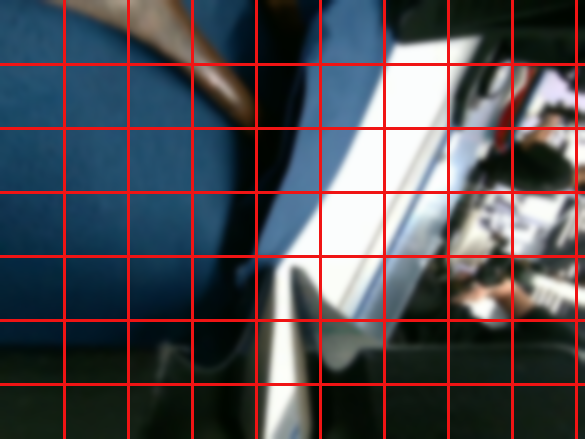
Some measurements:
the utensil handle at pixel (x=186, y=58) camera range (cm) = 6.8
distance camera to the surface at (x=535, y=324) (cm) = 104.1
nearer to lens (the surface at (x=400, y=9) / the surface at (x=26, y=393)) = surface at (x=26, y=393)
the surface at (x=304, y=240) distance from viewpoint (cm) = 16.6
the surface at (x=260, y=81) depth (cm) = 9.5
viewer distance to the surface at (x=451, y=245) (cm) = 95.4
